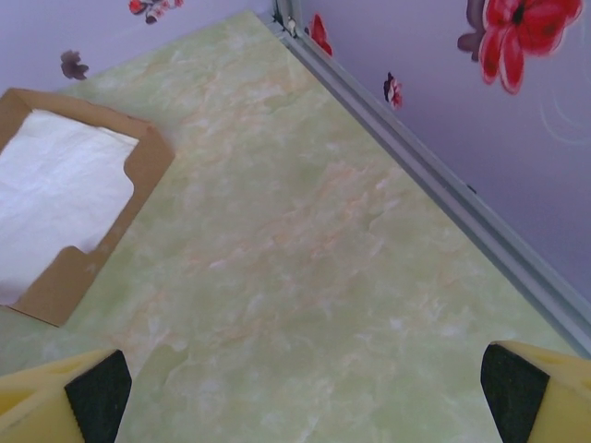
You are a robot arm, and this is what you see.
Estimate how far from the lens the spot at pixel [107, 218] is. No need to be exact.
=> Maybe 0.35 m.
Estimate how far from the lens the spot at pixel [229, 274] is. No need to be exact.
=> Maybe 0.33 m.
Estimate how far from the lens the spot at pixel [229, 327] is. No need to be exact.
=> Maybe 0.31 m.
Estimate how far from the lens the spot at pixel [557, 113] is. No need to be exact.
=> Maybe 0.27 m.
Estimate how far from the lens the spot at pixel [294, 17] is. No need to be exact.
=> Maybe 0.56 m.
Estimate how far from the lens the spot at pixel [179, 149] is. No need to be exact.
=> Maybe 0.41 m.
